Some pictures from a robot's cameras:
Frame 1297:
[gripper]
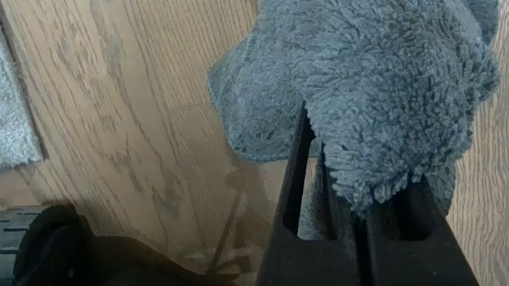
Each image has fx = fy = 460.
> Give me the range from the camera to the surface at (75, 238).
Approx. 0.549 metres.
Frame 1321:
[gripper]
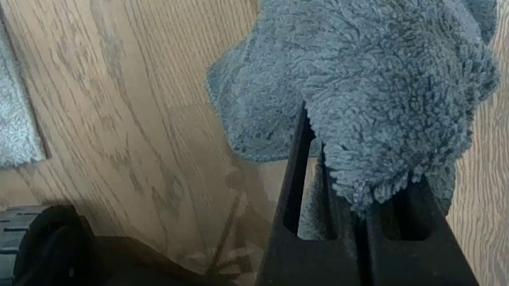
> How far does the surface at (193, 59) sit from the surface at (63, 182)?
Approx. 0.222 metres.
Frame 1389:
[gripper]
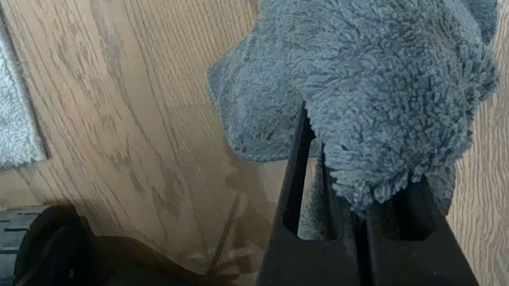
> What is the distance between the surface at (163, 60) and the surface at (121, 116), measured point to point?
Approx. 0.083 metres.
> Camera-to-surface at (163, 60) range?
Approx. 0.478 metres.
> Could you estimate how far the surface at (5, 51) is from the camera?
Approx. 0.487 metres.
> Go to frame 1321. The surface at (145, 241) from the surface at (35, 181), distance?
Approx. 0.144 metres.
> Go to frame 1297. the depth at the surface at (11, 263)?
Approx. 0.463 metres.
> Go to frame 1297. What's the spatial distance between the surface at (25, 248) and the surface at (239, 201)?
Approx. 0.220 metres.
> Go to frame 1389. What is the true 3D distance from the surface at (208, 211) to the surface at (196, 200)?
Approx. 0.020 metres.
